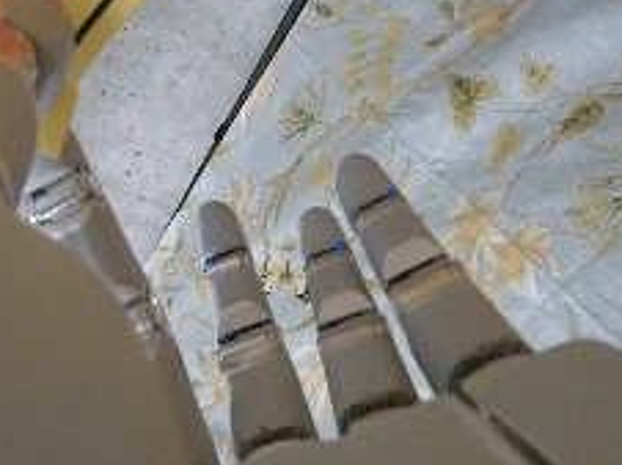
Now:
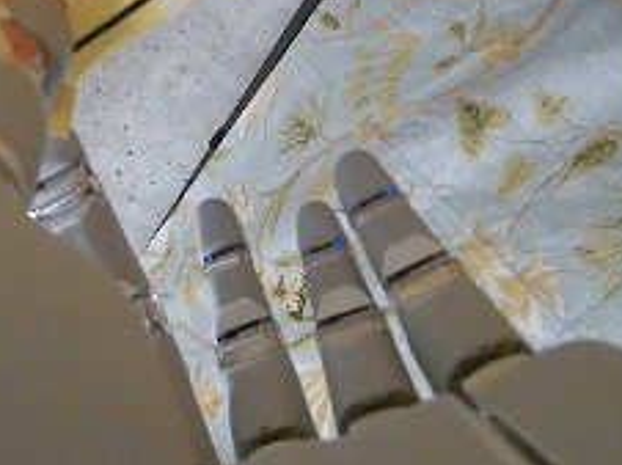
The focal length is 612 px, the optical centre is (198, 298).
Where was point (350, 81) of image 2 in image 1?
[345, 66]
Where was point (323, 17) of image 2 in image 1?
[316, 7]
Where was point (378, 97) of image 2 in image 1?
[373, 80]
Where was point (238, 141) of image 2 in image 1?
[240, 134]
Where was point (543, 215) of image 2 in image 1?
[534, 181]
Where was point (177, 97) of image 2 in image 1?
[180, 96]
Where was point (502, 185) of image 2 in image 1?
[494, 155]
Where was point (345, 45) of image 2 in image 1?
[339, 32]
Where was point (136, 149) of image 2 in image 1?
[144, 149]
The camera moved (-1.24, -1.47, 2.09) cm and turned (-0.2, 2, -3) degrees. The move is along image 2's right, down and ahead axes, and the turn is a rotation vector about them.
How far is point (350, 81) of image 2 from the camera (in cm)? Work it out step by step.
Same point in image 1: (345, 66)
Lens distortion: small, but non-square pixels can throw off triangulation
Estimated depth ~ 63.9 cm
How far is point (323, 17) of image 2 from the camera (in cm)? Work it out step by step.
Same point in image 1: (316, 7)
Lens distortion: small, but non-square pixels can throw off triangulation
Estimated depth ~ 68.5 cm
